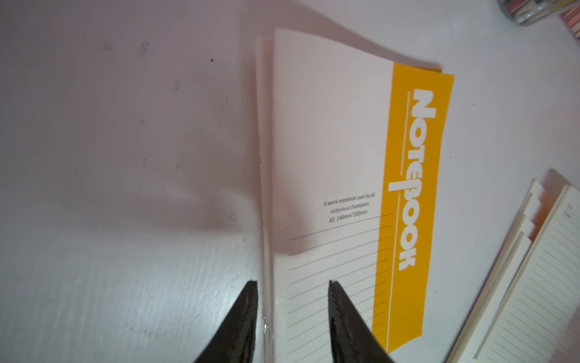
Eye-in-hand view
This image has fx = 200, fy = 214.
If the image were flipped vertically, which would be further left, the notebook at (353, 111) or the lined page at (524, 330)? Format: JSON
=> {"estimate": "the notebook"}
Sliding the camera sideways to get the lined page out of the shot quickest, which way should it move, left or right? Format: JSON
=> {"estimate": "left"}
